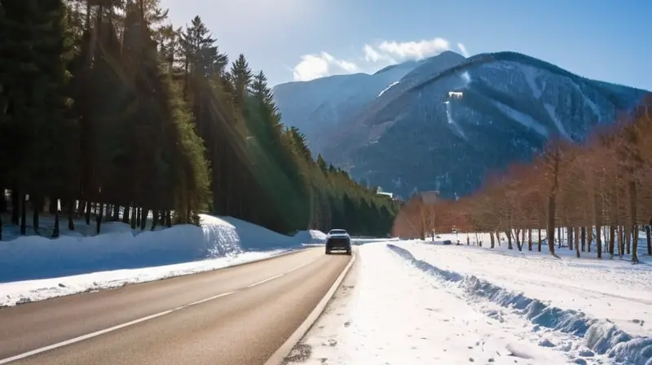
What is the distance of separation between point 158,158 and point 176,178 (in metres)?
2.66

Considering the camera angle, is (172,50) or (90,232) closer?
(90,232)

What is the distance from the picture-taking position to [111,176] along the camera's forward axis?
3105cm

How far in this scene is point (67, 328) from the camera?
8609mm

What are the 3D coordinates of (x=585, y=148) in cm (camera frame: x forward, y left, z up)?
(5441, -2742, 357)

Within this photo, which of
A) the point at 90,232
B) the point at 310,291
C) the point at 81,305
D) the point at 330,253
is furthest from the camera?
the point at 330,253

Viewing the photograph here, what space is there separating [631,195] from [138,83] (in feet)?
131

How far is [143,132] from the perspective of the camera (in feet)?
109

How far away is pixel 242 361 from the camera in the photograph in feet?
21.9

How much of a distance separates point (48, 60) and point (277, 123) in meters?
47.7

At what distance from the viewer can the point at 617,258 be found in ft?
161

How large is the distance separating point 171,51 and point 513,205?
45684 mm

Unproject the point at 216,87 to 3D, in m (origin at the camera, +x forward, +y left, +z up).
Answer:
(54.22, 11.54, 10.00)

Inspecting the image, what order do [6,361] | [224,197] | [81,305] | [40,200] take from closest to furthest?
1. [6,361]
2. [81,305]
3. [40,200]
4. [224,197]

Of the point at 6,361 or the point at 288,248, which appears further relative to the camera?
the point at 288,248

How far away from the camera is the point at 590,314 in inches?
317

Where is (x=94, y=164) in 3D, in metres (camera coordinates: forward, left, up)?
(28.94, 13.03, 1.03)

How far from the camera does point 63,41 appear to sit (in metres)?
25.8

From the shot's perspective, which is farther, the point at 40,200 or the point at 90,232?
the point at 90,232

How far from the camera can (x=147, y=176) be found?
1337 inches

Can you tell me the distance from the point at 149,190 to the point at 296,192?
136 ft

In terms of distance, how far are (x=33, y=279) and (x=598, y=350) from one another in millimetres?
16088

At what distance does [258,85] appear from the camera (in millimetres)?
70750
